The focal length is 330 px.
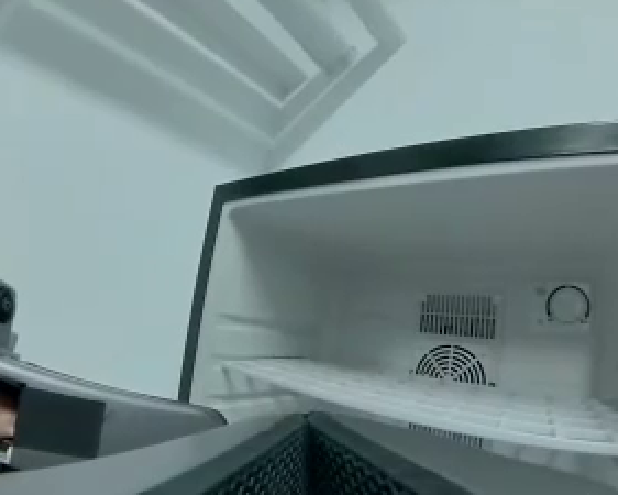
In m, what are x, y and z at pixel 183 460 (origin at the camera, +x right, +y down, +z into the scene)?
(-0.032, 0.054, 0.072)

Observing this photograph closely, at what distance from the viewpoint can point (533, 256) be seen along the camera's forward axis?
0.302 m

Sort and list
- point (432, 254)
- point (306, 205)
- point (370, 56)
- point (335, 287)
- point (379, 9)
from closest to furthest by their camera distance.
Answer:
point (306, 205) < point (432, 254) < point (335, 287) < point (379, 9) < point (370, 56)

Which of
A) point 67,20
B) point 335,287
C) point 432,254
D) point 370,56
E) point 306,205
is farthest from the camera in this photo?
point 370,56

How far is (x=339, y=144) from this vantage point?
115.7 centimetres

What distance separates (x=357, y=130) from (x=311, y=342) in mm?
888

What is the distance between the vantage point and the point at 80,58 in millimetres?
702

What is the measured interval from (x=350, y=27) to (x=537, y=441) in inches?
47.99

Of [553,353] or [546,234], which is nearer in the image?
[546,234]

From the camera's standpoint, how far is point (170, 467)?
0.068 metres

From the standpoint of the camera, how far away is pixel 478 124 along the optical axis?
864mm

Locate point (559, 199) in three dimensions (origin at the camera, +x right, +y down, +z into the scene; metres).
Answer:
(0.170, -0.033, 0.192)

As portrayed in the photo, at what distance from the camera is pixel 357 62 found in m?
1.083

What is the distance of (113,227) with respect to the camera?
79.3 cm

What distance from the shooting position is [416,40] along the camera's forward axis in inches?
44.06

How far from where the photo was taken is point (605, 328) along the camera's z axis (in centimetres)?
26.2

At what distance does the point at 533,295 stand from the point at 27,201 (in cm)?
94.4

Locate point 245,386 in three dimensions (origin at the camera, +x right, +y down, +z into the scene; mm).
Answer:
(-70, 152, 344)

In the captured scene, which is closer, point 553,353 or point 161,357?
point 553,353

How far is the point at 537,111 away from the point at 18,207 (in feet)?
4.311

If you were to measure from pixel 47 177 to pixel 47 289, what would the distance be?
26.2 centimetres

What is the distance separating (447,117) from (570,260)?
780mm

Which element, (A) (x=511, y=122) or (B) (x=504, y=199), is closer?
(B) (x=504, y=199)
